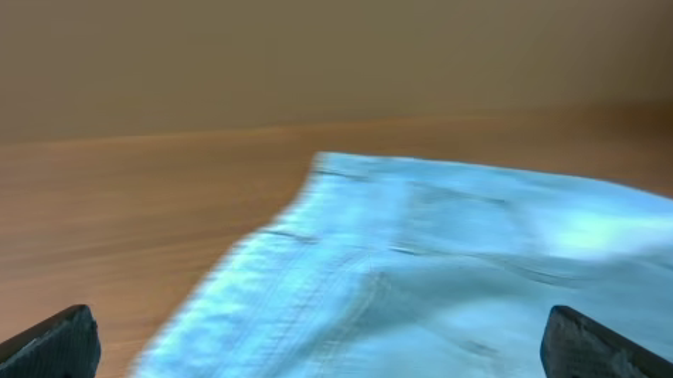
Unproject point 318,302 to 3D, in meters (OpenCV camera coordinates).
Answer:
(-0.013, 0.077, 0.320)

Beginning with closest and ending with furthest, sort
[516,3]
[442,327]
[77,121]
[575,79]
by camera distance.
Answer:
[442,327] → [77,121] → [516,3] → [575,79]

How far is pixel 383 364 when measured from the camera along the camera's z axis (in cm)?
29.5

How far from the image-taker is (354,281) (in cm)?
33.8

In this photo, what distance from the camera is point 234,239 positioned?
0.406 meters

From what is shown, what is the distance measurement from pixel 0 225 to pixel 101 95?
0.656ft

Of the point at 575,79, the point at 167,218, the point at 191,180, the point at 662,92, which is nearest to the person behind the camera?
the point at 167,218

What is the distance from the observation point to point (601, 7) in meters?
0.652

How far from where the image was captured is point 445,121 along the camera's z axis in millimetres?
663

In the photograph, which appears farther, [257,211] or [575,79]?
[575,79]

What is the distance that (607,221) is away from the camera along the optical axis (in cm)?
45.2

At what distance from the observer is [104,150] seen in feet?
1.772

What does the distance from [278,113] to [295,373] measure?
39.8cm

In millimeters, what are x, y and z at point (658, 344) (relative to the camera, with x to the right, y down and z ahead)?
(220, 106, 323)

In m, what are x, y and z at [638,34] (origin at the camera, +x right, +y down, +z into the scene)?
(0.461, -0.236, 0.698)

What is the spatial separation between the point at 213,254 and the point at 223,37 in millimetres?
283

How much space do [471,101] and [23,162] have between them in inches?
23.27

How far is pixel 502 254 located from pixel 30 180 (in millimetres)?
471

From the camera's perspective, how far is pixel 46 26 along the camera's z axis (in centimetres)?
48.5

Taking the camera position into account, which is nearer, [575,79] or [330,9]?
[330,9]

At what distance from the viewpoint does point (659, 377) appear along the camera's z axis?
0.221ft

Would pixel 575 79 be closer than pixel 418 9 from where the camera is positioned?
No

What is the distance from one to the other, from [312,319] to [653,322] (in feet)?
0.813
